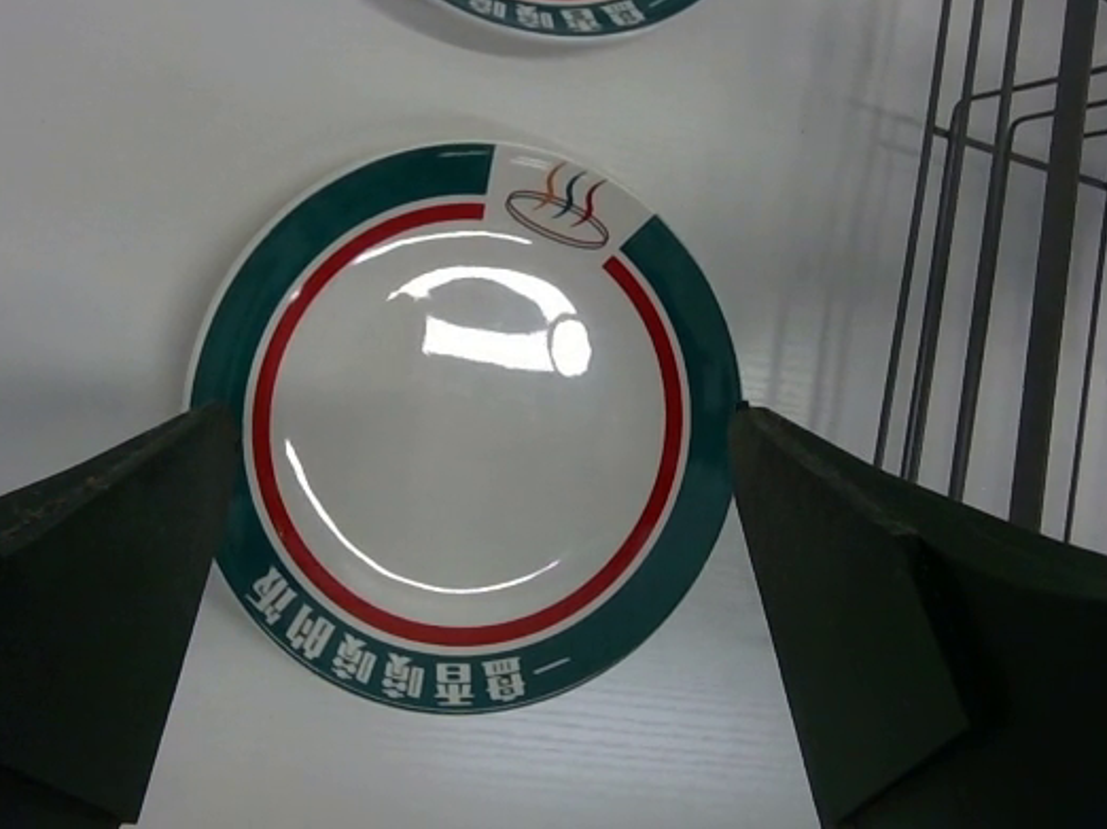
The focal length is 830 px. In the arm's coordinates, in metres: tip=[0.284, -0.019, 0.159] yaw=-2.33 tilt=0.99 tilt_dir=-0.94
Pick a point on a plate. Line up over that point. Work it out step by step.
Plate: at (467, 353)
Going straight down, the gripper lands at: (376, 413)
Error right in the picture ≈ 0.033 m
Error up in the picture ≈ 0.022 m
Picture right, in the arm's axes = (cos(yaw), sin(yaw)) = (cos(-2.33), sin(-2.33)) = (-0.688, -0.725)
Picture up, in the arm's axes = (-sin(yaw), cos(yaw)) = (0.725, -0.688)
Move = error right × picture right + error up × picture up = 0.033 × (-0.688, -0.725) + 0.022 × (0.725, -0.688) = (-0.007, -0.039) m
Target = tip + move = (0.284, -0.019) + (-0.007, -0.039) = (0.277, -0.058) m
Length of the move = √((-0.007)² + (-0.039)²) = 0.040 m
Already lined up (within 0.02 m)? 0.040 ≥ 0.02, so no
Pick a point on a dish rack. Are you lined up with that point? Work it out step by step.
Dish rack: at (1042, 289)
Going straight down, the gripper lands at: (376, 413)
Error right in the picture ≈ 0.197 m
Error up in the picture ≈ 0.038 m
Picture right, in the arm's axes = (cos(yaw), sin(yaw)) = (cos(-2.33), sin(-2.33)) = (-0.688, -0.725)
Picture up, in the arm's axes = (-sin(yaw), cos(yaw)) = (0.725, -0.688)
Move = error right × picture right + error up × picture up = 0.197 × (-0.688, -0.725) + 0.038 × (0.725, -0.688) = (-0.108, -0.169) m
Target = tip + move = (0.284, -0.019) + (-0.108, -0.169) = (0.176, -0.188) m
Length of the move = √((-0.108)² + (-0.169)²) = 0.201 m
Lined up (within 0.02 m)? 0.201 ≥ 0.02, so no
